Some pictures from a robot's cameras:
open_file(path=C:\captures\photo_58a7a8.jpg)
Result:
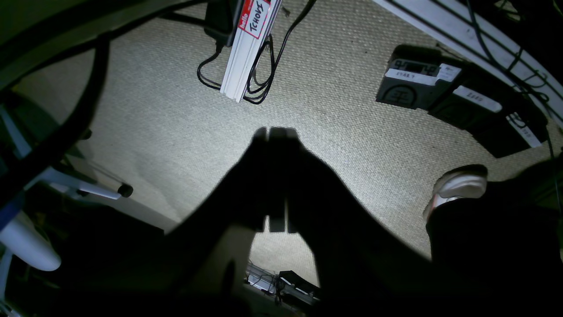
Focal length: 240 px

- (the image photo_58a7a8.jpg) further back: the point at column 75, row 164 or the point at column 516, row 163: The point at column 75, row 164
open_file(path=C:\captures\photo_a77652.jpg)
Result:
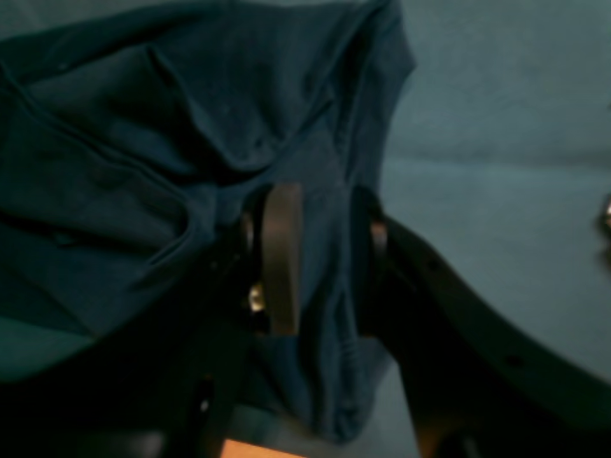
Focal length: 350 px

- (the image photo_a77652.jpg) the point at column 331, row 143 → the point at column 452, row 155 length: 6.3 centimeters
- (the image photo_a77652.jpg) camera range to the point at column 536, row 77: 15.8 centimeters
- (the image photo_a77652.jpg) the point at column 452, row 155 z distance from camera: 16.6 centimeters
